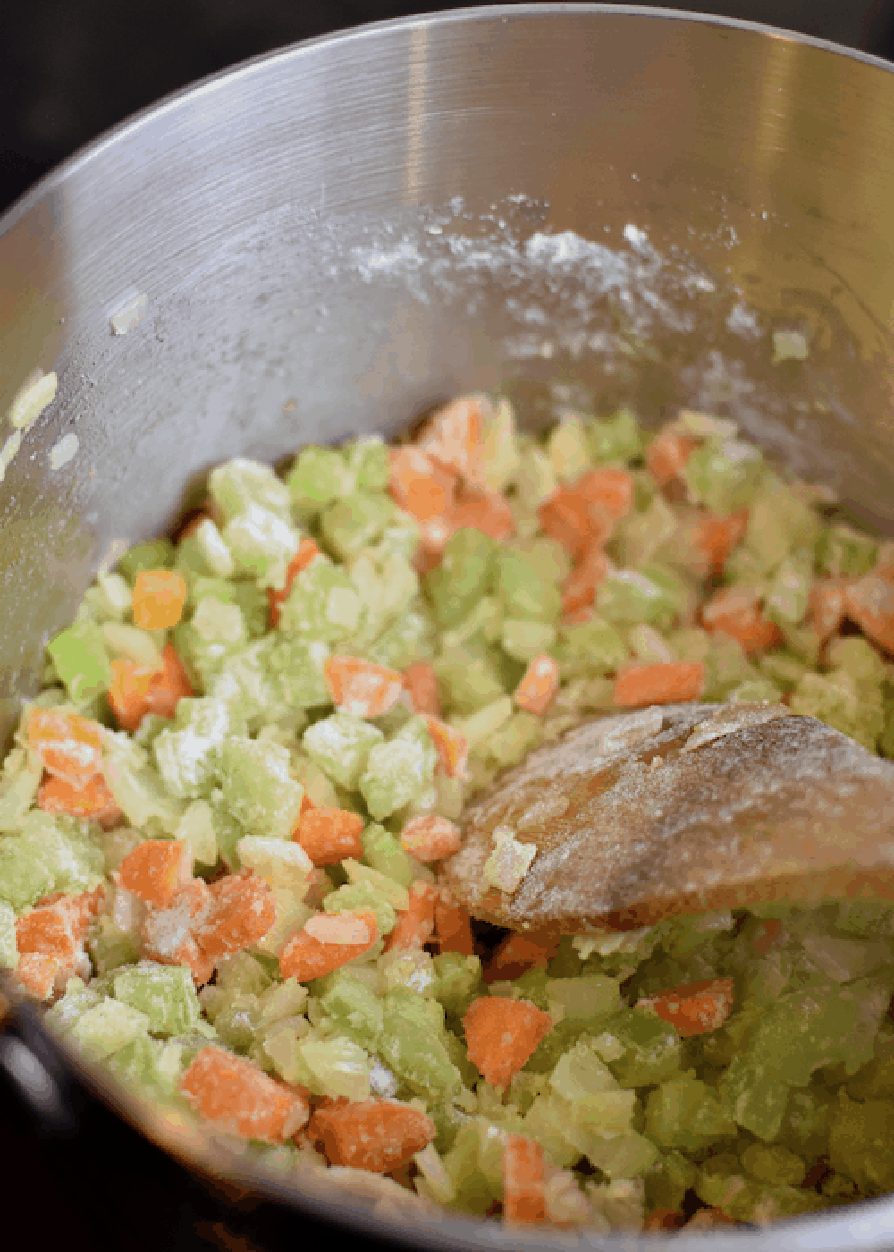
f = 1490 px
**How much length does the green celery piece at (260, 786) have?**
16 mm

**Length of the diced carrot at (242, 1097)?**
15 mm

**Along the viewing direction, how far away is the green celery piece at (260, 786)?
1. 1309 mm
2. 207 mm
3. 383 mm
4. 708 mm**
2

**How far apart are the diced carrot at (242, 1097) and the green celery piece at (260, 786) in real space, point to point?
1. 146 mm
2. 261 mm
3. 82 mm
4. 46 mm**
4

